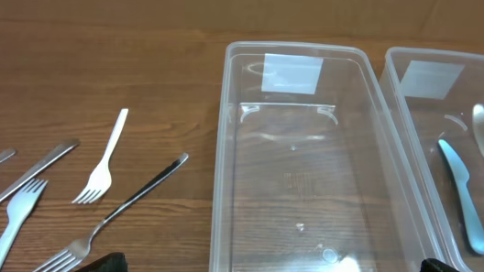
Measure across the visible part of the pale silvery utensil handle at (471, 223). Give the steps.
Actual size ≈ 9.1 cm
Opposite edges: (456, 184), (483, 253)
Size in pixels = √((483 - 456)² + (253 - 184)²) = 74 px
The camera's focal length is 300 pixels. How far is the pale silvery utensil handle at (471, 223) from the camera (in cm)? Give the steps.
Distance from the camera = focal length · actual size / size in pixels = 300 · 9.1 / 74 = 36.9 cm
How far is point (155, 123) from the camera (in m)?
0.420
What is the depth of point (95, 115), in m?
0.418
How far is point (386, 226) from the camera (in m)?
0.355
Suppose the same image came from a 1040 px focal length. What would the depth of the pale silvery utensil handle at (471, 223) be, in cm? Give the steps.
Distance from the camera = focal length · actual size / size in pixels = 1040 · 9.1 / 74 = 127.9 cm
